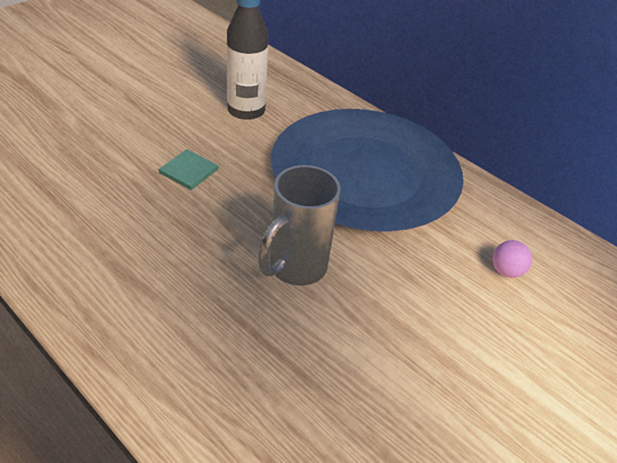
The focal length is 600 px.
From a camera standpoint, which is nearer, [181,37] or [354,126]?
[354,126]

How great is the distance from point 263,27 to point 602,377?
57.7 centimetres

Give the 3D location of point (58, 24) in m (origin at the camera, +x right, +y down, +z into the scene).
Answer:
(-0.423, -0.350, 1.019)

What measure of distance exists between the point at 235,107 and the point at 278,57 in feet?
0.626

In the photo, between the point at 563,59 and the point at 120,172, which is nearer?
the point at 120,172

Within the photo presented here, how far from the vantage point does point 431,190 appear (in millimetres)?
778

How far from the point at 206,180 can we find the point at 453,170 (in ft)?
1.070

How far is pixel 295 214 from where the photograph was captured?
58.6 cm

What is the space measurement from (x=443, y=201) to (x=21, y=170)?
1.736 ft

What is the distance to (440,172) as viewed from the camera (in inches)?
31.67

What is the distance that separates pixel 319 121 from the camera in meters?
0.861

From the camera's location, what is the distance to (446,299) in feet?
2.175

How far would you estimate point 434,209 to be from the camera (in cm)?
74.7

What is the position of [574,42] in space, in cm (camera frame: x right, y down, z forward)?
(41.7, -29.6, 94.7)

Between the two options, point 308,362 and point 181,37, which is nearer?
point 308,362

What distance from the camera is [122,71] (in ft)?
3.061

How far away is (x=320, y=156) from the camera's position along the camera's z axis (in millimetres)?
818
